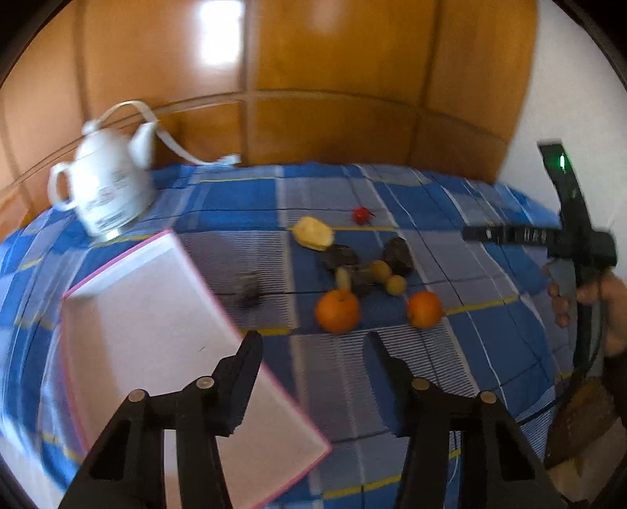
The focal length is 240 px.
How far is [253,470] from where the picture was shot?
13.3 centimetres

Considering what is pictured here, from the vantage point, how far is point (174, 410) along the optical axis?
0.06m

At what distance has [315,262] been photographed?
0.29 metres

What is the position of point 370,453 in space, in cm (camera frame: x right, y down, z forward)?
(4.7, 14.5, 15.0)

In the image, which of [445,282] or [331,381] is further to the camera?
[445,282]

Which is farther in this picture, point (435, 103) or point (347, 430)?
point (435, 103)

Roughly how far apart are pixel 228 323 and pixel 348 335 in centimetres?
11.4

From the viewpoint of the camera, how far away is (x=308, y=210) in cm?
35.9

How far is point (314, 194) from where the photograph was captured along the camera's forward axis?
0.39 metres

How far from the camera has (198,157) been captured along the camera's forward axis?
435mm

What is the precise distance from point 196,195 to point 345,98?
34.9cm

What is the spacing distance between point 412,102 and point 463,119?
0.17 meters

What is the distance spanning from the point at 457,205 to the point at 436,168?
8.37 inches

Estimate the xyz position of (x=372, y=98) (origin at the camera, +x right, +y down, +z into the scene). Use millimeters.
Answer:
(128, -368, 395)

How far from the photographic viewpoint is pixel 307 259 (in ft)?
0.96

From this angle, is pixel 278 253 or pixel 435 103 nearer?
pixel 278 253

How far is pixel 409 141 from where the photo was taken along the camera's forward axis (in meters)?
0.48
